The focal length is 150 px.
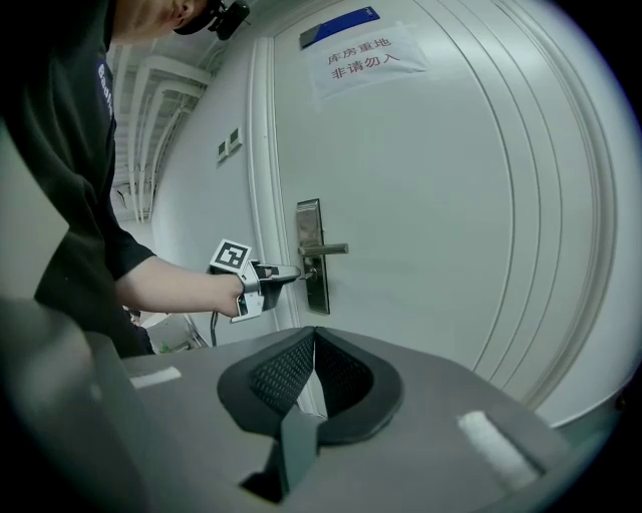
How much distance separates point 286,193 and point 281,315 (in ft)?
1.39

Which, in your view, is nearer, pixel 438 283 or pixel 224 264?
pixel 224 264

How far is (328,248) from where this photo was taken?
34.4 cm

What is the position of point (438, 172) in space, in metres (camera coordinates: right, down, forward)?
(0.235, -0.163, 0.235)

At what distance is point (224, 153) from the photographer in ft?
1.77

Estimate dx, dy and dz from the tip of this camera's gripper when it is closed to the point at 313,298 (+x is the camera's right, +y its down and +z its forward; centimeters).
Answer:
(-1.4, 8.0, 34.6)

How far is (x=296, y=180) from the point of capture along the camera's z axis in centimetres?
40.4

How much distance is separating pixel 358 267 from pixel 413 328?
21.2 centimetres

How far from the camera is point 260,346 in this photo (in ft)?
0.24

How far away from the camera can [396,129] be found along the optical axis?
25.0 cm

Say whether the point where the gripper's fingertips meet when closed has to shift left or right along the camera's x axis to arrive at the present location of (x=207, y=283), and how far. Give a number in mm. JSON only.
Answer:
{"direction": "left", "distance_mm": 197}

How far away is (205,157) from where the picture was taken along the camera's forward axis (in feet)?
2.13

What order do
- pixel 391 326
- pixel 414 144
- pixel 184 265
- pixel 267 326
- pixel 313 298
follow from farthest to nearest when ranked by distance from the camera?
pixel 184 265, pixel 267 326, pixel 313 298, pixel 391 326, pixel 414 144

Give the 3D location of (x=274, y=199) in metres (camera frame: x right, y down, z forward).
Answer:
(-0.144, -0.172, 0.449)

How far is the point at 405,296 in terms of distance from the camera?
1.057 feet

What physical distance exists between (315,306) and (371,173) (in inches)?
15.53

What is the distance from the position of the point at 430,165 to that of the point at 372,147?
13.0 centimetres

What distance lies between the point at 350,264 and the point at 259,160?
43.3 cm

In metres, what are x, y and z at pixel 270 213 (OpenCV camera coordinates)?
(-0.158, -0.129, 0.458)

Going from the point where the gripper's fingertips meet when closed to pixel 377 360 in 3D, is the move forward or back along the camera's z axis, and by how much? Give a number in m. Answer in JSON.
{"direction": "back", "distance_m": 0.043}

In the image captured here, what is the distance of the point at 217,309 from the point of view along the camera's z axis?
0.781 ft

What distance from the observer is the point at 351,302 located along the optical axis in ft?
1.31

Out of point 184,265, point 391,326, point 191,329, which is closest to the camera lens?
point 391,326

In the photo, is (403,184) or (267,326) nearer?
(403,184)

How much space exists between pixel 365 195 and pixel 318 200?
0.12 m

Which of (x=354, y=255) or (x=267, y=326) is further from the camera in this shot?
(x=267, y=326)

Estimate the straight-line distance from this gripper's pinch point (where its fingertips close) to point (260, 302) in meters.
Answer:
0.20
